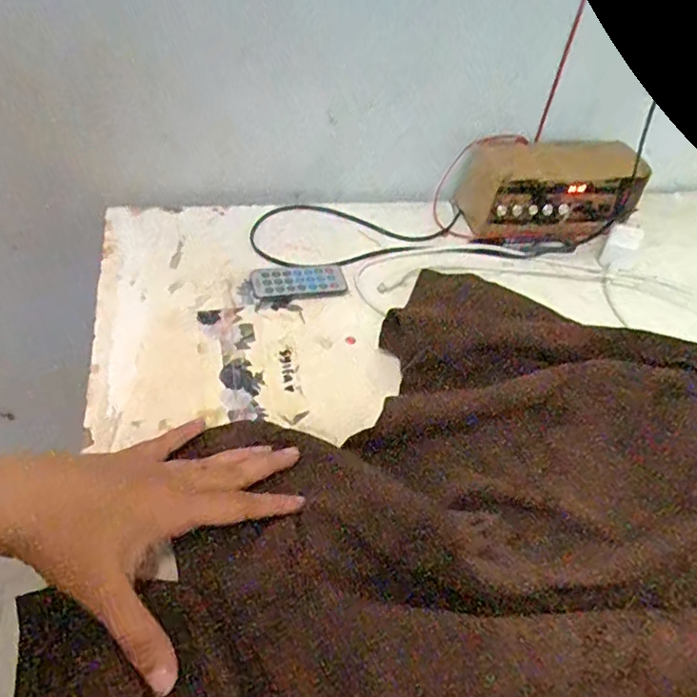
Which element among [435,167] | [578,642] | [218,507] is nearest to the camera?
[578,642]

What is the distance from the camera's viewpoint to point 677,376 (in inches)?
17.64

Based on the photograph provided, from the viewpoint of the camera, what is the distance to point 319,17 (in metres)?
0.49

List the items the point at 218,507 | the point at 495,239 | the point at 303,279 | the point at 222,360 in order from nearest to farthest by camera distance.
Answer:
the point at 218,507 → the point at 222,360 → the point at 303,279 → the point at 495,239

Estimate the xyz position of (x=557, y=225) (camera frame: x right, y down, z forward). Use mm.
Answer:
(228, -135, 640)

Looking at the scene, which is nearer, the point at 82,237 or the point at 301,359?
the point at 301,359

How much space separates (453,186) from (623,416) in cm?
32.3

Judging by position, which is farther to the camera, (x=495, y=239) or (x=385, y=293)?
(x=495, y=239)

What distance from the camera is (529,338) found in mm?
455

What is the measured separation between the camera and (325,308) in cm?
52.0

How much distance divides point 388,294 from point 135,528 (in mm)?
309

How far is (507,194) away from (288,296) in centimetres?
25.4

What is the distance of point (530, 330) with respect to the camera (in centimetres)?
46.1

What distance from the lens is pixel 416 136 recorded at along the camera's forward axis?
690mm

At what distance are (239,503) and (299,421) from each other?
0.09 meters

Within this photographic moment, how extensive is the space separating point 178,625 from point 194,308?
27.0 centimetres

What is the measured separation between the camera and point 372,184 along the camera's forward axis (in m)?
0.70

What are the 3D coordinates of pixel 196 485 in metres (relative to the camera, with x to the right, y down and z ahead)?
(-0.093, 0.084, 0.360)

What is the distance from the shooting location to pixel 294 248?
59.2 centimetres

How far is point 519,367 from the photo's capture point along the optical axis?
0.44 meters

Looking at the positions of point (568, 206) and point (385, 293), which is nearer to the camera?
point (385, 293)

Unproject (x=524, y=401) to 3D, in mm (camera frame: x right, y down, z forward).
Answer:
(125, 38, 417)

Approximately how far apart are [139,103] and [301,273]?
190 millimetres
